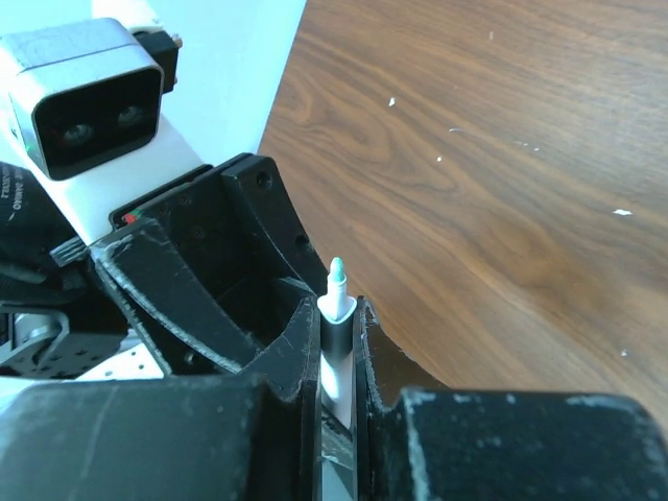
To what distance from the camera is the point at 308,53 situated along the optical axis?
20.33 inches

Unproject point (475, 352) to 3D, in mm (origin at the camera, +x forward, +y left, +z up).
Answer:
(333, -108, -77)

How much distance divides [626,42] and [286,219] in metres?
0.247

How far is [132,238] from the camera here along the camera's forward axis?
14.0 cm

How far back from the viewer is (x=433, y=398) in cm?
3.3

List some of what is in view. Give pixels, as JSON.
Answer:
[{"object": "white pen", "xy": [334, 361]}]

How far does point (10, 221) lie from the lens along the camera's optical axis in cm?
17.6

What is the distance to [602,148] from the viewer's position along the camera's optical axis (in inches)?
10.38

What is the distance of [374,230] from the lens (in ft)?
1.388

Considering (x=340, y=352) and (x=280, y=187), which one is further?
(x=280, y=187)

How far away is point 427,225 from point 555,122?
0.131 metres

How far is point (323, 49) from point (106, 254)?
43.9 centimetres

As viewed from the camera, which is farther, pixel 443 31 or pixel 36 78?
pixel 443 31

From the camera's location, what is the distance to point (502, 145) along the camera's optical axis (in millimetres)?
316

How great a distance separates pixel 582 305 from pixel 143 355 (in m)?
0.384

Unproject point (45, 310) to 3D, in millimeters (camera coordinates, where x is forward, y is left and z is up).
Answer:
(219, 160, -29)

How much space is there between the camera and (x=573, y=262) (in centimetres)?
27.6

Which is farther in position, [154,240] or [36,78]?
[154,240]
